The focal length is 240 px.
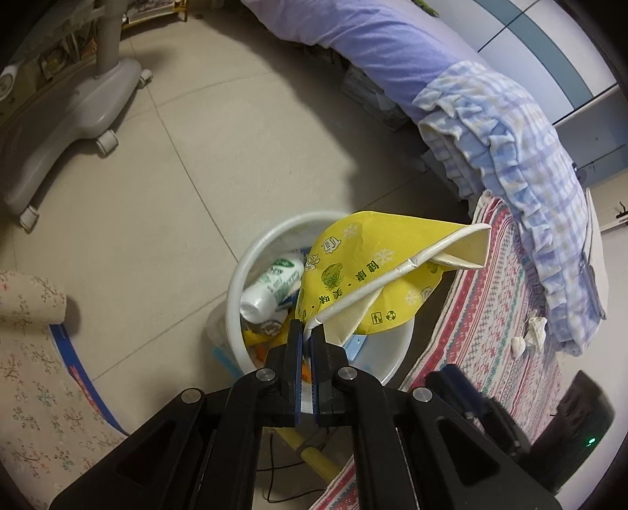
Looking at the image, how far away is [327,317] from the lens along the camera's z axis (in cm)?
11.3

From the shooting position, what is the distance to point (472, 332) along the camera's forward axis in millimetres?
228

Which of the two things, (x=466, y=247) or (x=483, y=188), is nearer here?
(x=466, y=247)

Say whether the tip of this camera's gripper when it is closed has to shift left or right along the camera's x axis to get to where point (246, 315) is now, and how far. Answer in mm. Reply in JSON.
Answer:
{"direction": "left", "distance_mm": 56}

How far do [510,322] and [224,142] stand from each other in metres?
0.672

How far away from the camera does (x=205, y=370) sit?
15.04 inches

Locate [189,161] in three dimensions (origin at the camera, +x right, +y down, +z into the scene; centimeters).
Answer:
(-26.2, -22.7, 45.1)

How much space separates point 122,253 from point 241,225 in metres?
0.256

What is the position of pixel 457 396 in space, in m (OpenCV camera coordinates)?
(0.125, 0.111, 0.151)

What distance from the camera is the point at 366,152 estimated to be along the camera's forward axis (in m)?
0.621

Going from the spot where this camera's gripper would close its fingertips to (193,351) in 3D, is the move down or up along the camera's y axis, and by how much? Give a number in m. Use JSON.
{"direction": "down", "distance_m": 0.124}

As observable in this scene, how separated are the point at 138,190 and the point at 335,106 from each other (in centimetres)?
60.4

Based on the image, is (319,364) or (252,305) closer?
(319,364)

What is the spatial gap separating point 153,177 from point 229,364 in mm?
414

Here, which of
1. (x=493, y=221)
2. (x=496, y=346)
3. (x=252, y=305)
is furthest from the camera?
(x=493, y=221)

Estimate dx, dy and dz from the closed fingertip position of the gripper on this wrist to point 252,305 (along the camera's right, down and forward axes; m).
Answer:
(-0.048, 0.001, 0.074)

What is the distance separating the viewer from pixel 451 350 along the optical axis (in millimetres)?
210

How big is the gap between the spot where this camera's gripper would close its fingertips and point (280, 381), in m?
0.052

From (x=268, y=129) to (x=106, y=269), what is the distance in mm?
494

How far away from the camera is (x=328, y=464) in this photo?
0.794 ft

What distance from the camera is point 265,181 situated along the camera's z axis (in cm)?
50.0

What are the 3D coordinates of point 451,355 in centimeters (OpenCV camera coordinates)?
(15.4, 9.7, 21.0)

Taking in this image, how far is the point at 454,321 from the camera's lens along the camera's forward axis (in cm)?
22.0

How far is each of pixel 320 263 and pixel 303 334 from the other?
45mm

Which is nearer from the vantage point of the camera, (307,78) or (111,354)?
(111,354)

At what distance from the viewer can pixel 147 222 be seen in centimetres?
39.9

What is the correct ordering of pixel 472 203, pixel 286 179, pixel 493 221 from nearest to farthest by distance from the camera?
pixel 493 221 < pixel 472 203 < pixel 286 179
